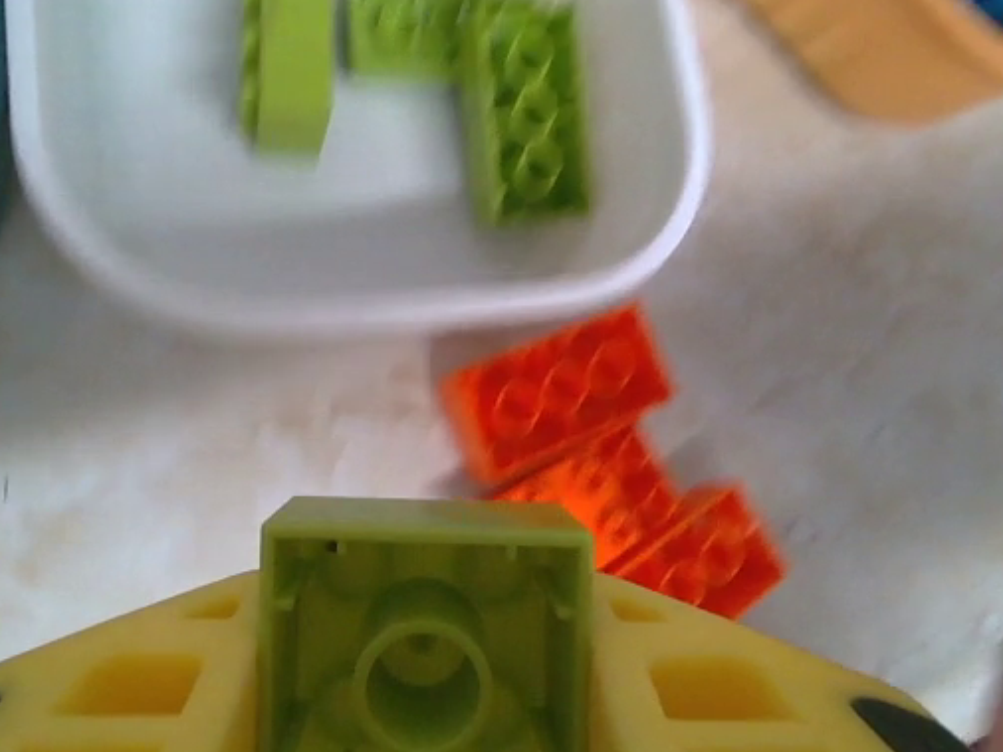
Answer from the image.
1. Lowering the maximum range of a depth filter until one of the green brick at (423,624) or the orange-red lego at (556,391) is dropped, which goes first?
The orange-red lego
2. Is `depth(the orange-red lego at (556,391)) - depth(the green brick at (423,624))` positive or negative?
Positive
3. Which side of centre, left or right, is the only one the part of the white tray at (224,241) is present in?
Left
